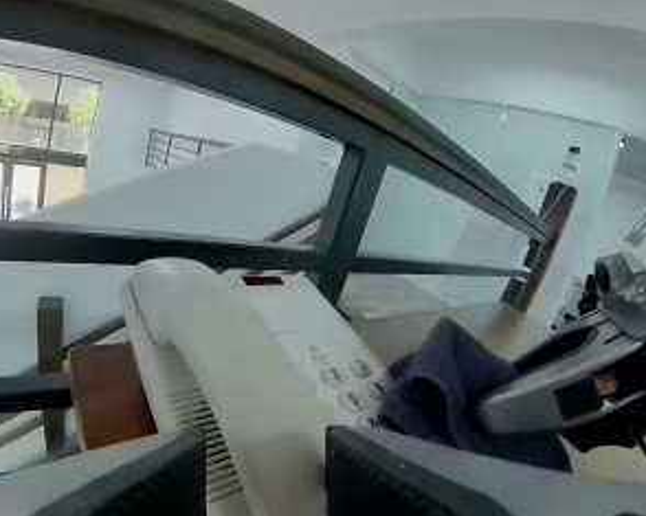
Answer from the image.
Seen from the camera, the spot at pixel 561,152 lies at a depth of 392 centimetres.
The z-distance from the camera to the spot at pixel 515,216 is 99 centimetres.
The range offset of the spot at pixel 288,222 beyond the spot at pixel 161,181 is 107 centimetres.
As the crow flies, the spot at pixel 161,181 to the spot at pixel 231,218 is 63 centimetres.
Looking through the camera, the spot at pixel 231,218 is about 233 centimetres away.
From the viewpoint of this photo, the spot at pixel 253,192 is 250 centimetres away.
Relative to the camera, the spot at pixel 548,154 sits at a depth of 403 centimetres.
